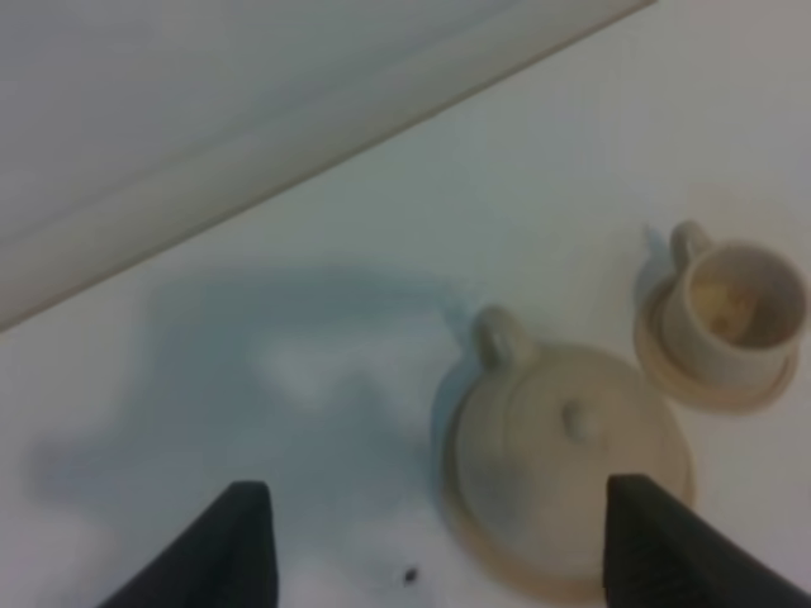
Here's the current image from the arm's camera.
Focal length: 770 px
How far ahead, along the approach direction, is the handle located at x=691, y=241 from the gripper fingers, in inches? About 9.9 inches
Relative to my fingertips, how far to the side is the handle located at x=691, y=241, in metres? 0.132 metres right
